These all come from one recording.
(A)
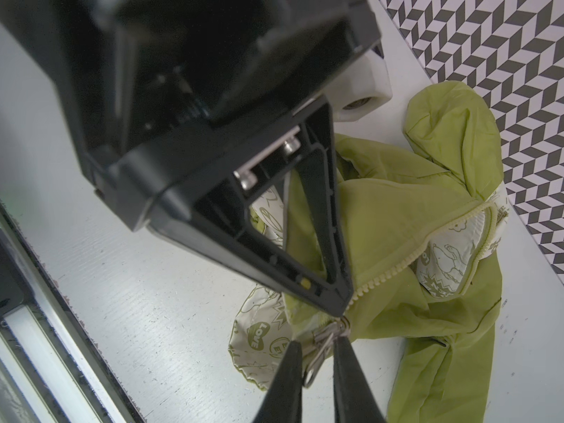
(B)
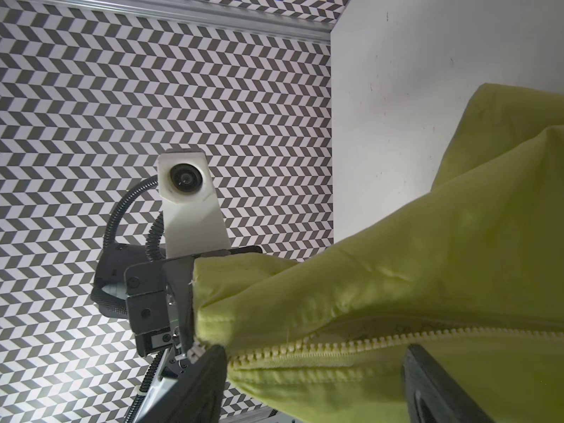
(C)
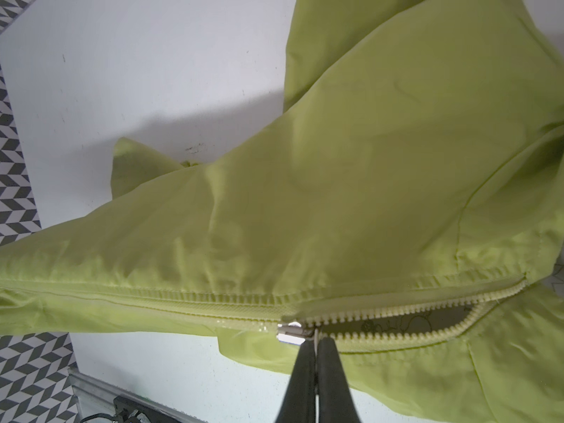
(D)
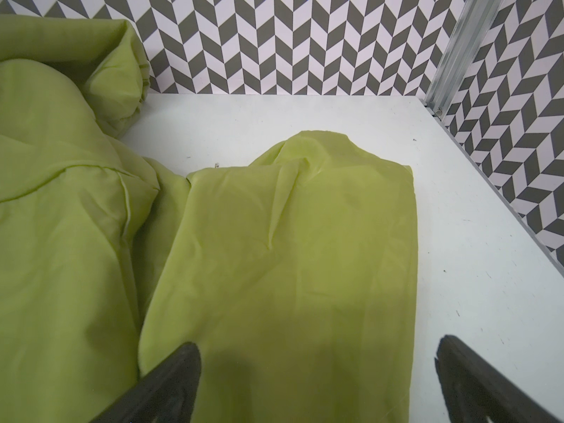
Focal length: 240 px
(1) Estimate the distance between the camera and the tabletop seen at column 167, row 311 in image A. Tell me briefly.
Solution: That's 0.328 m.
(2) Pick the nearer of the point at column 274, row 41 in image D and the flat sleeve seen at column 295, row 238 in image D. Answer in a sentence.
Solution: The flat sleeve seen at column 295, row 238 in image D sits closer.
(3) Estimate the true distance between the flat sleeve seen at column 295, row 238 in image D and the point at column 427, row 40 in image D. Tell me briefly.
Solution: Roughly 0.404 m.
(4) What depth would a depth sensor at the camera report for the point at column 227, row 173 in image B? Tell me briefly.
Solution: Roughly 0.639 m.
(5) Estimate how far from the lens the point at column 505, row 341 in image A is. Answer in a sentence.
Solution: The point at column 505, row 341 in image A sits about 0.390 m away.
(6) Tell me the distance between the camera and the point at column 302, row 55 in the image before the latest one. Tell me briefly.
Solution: It's 0.226 m away.
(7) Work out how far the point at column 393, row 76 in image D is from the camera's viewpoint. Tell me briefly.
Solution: It's roughly 0.403 m from the lens.
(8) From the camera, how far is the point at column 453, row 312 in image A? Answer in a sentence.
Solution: The camera is 0.327 m from the point at column 453, row 312 in image A.
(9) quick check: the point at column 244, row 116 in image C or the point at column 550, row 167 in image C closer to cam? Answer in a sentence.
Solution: The point at column 550, row 167 in image C is closer.
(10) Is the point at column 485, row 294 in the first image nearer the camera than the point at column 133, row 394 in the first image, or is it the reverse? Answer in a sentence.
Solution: The closer one is the point at column 133, row 394 in the first image.
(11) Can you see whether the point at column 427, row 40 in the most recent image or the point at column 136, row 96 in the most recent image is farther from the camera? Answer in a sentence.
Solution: The point at column 427, row 40 in the most recent image lies farther out.
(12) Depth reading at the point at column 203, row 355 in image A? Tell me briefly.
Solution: Roughly 0.320 m from the viewpoint.
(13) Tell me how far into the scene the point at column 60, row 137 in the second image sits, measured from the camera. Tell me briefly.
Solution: The depth is 0.551 m.
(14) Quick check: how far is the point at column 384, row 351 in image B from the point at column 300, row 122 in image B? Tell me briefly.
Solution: Just about 0.631 m.
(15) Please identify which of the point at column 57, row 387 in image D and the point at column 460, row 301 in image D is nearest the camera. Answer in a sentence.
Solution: The point at column 57, row 387 in image D is closer.
